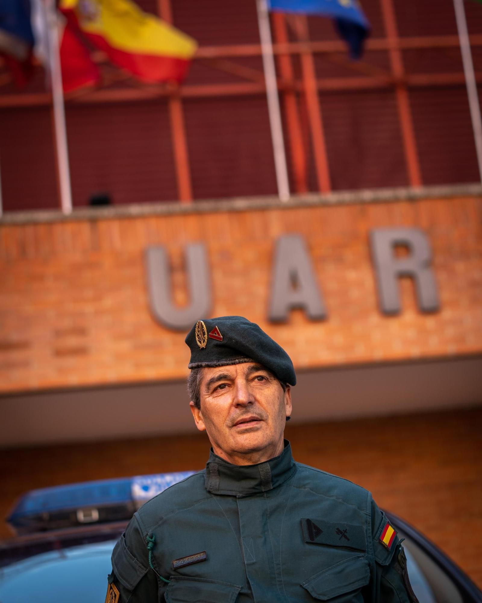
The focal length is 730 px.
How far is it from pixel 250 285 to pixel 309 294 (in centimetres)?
50

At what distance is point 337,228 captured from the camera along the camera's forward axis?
6.37 metres

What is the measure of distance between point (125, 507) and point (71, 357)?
10.7ft

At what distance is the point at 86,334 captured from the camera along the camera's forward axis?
6070 millimetres

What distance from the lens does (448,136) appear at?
952cm

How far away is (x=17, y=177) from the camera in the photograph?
8773mm

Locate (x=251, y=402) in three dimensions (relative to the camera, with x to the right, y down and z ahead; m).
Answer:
(0.03, 0.25, 1.82)

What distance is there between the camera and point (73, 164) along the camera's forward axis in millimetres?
8875

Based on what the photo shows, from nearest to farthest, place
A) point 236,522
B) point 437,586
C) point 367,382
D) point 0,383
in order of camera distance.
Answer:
point 236,522
point 437,586
point 0,383
point 367,382

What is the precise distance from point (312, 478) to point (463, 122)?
8.64 metres

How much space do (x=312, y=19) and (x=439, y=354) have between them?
5281 mm

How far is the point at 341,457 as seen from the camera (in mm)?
8281

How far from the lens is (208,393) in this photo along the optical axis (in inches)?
74.2

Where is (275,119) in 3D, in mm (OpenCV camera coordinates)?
(403, -2123, 8508)

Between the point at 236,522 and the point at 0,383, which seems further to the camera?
the point at 0,383

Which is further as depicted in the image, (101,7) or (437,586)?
(101,7)

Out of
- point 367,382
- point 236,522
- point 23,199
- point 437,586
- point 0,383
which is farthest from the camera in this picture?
point 23,199

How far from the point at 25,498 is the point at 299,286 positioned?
10.8 ft

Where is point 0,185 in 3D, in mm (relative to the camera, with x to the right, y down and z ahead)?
(-2891, -1394, 8766)

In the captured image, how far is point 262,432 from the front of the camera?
1799 mm

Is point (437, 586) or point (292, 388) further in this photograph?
point (292, 388)

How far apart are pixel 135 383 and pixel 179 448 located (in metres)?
2.31

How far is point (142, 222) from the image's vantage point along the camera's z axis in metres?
6.27
